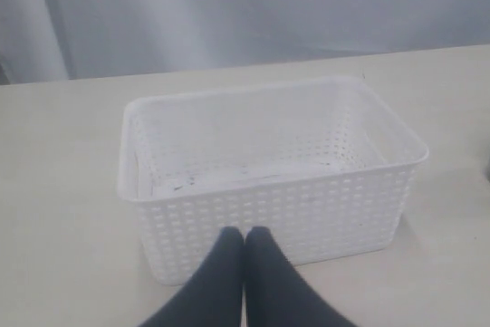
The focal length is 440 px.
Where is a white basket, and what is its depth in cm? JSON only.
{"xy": [268, 170], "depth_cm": 44.8}
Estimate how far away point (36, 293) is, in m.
0.345
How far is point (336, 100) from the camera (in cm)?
43.1
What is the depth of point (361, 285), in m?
0.330
